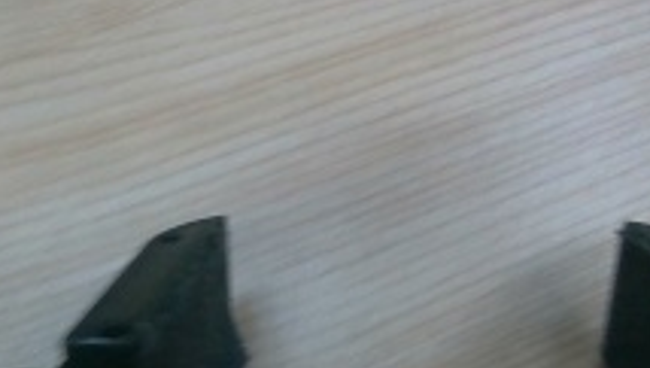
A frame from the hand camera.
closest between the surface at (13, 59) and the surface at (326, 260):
the surface at (326, 260)
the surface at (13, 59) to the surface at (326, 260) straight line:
7.6 centimeters
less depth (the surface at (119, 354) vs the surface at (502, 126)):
the surface at (119, 354)
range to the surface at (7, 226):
11.8 centimeters
